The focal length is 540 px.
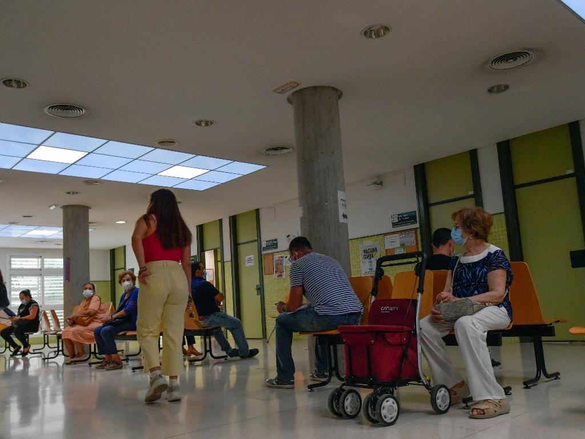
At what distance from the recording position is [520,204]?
8.67 m

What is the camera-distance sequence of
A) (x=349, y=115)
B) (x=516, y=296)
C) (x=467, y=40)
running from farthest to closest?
(x=349, y=115) > (x=467, y=40) > (x=516, y=296)

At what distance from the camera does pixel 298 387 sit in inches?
185

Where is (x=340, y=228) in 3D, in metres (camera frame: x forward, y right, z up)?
(5.71, 0.51, -0.09)

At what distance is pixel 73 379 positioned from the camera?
624 cm

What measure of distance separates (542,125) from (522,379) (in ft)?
16.0

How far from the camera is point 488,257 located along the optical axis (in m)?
3.47

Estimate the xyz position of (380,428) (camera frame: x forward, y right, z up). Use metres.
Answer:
(3.05, 0.49, -1.17)

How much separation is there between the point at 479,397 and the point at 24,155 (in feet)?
24.9

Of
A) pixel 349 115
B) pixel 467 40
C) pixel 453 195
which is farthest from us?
pixel 453 195

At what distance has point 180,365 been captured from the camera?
14.1ft

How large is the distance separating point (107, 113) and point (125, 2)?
2622 mm

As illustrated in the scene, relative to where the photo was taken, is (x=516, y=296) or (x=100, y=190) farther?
(x=100, y=190)

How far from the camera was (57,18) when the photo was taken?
4.41 meters

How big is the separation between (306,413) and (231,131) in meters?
4.88

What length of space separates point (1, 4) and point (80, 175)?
5707mm

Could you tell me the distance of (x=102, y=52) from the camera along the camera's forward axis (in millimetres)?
5071

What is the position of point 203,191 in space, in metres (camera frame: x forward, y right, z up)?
(11.48, -1.90, 0.59)

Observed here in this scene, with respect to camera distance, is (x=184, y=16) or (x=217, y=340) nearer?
(x=184, y=16)

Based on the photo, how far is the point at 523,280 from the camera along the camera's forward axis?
423cm

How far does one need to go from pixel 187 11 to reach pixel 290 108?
97.6 inches

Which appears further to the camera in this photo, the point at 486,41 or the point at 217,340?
the point at 217,340

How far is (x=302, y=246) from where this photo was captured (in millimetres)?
4744
